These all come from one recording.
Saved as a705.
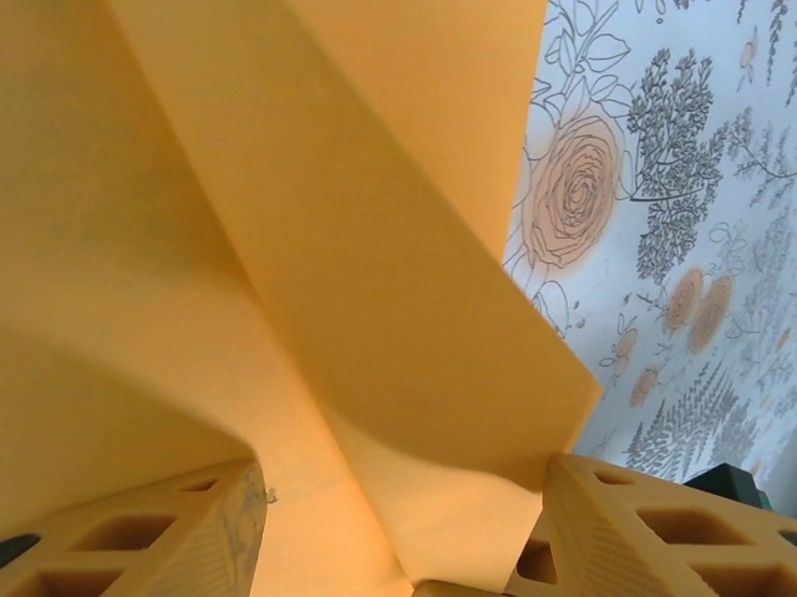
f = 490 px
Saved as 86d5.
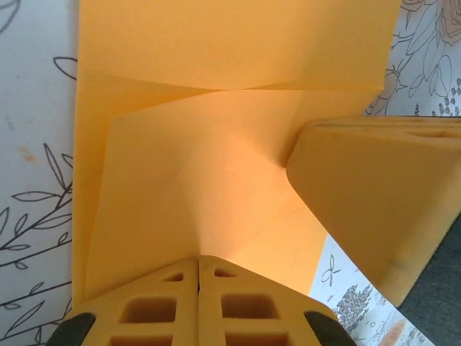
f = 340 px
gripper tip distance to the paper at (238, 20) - 7 cm
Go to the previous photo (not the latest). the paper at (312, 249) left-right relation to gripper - left
